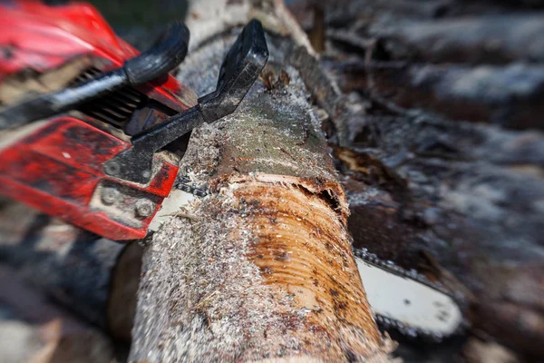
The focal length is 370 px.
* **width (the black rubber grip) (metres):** 0.032
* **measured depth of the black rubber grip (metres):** 0.398
